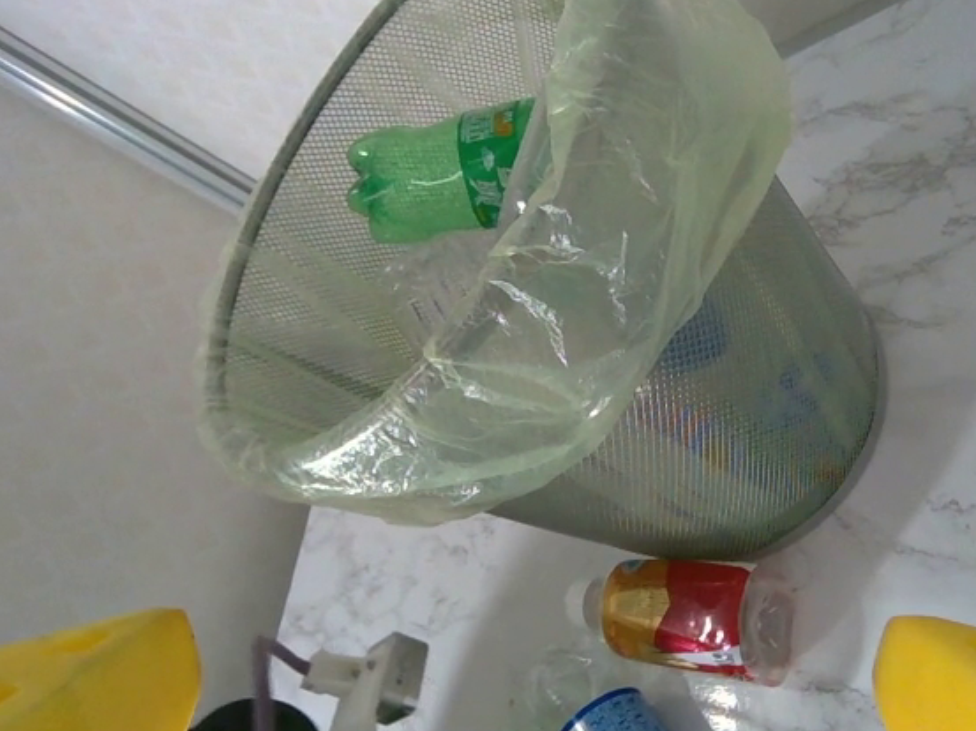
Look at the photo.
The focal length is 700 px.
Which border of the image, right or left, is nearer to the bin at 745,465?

Right.

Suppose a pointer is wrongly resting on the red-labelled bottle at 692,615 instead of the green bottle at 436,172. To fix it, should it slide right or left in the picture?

Left.

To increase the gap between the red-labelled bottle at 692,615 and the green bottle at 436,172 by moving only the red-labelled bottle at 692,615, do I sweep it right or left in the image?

Right.

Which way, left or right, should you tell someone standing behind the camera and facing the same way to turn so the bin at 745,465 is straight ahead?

Right.

